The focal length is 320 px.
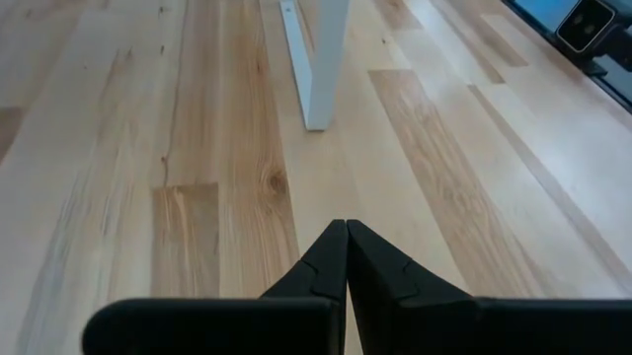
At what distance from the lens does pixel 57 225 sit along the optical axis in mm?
183

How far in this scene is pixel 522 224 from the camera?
0.684ft

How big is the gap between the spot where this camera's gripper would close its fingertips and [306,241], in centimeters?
8.5

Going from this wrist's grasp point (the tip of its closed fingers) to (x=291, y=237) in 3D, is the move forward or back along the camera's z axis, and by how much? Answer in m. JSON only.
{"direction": "forward", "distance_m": 0.083}

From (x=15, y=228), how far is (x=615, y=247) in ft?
1.19

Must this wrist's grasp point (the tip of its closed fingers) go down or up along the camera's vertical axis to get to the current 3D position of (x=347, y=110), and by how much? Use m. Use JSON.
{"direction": "up", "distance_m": 0.079}

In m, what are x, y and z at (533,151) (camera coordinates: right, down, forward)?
(0.176, -0.024, 0.259)

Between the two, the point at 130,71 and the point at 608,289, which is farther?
the point at 130,71

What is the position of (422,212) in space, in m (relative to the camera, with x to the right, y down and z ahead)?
(0.068, 0.021, 0.210)

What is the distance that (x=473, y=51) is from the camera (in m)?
0.36

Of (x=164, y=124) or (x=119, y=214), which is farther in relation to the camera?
(x=164, y=124)

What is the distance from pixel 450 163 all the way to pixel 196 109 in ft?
0.67

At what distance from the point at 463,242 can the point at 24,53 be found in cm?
39.4

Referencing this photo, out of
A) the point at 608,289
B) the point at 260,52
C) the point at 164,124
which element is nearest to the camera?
the point at 608,289

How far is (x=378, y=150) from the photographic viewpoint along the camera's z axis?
0.808 feet

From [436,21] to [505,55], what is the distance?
9.5cm

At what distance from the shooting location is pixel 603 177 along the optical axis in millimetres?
245

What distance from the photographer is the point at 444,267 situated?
18.4 cm

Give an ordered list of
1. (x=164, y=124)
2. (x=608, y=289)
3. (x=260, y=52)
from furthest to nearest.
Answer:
(x=260, y=52) > (x=164, y=124) > (x=608, y=289)

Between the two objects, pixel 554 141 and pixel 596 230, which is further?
pixel 554 141

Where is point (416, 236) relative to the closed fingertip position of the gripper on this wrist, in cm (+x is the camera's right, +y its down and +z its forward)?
(5.1, 1.5, 8.9)

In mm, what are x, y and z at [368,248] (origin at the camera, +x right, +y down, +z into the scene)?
(13, 17, 81)

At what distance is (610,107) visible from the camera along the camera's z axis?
12.31 inches

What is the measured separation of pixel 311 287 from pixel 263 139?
0.633 ft

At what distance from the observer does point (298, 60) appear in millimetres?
316

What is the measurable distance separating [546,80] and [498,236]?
0.23 m

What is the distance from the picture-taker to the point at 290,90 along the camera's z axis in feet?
0.94
